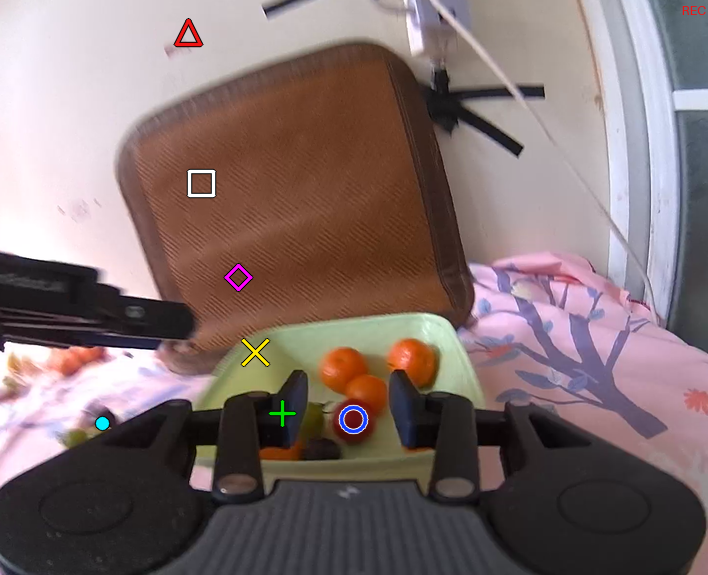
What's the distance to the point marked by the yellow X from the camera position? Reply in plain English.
That's 11.9 inches.
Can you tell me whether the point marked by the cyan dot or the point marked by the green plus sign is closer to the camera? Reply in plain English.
Should be the point marked by the green plus sign.
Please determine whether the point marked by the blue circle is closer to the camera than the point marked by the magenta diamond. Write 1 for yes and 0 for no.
1
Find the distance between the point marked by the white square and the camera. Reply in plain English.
15.7 inches, roughly.
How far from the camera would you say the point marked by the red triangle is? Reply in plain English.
The camera is 13.7 inches from the point marked by the red triangle.
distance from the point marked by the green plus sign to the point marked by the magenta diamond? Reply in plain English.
Roughly 14.2 inches.
